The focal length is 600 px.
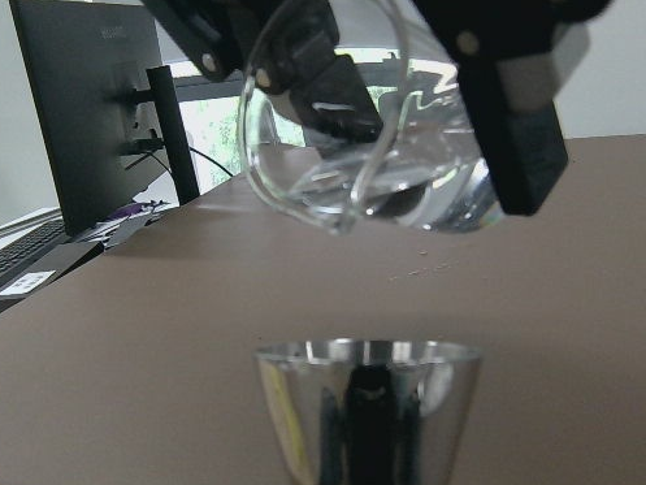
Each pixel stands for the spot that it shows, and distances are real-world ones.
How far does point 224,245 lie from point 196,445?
431mm

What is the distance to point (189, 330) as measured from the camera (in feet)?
1.943

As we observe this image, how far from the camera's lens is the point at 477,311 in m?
0.551

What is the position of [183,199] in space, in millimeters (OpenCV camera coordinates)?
(-255, -79, 1108)

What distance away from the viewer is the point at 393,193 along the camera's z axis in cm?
17.1

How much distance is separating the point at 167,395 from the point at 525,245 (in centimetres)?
42.3

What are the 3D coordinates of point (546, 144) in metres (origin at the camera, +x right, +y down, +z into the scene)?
(0.051, -0.022, 0.140)

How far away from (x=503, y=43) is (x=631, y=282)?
0.521 meters

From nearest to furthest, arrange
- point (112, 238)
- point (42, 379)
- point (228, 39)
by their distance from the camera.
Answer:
1. point (228, 39)
2. point (42, 379)
3. point (112, 238)

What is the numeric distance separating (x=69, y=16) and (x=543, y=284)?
75.1 centimetres

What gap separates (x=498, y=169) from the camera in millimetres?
141

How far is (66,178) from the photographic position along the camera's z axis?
2.742 ft

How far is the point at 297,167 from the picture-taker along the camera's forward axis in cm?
15.8

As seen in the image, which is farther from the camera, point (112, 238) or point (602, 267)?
point (112, 238)

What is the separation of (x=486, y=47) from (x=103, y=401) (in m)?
0.462

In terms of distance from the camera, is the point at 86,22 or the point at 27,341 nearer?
the point at 27,341

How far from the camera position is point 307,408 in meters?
0.130

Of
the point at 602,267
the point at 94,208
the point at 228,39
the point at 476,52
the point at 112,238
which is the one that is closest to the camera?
the point at 476,52

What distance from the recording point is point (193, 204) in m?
1.058

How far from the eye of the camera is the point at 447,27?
11.9cm

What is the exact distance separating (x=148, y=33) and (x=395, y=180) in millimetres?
1178

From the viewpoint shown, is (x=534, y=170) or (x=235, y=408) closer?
(x=534, y=170)

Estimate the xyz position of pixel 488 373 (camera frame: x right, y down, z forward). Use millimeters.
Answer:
(124, 99, 455)
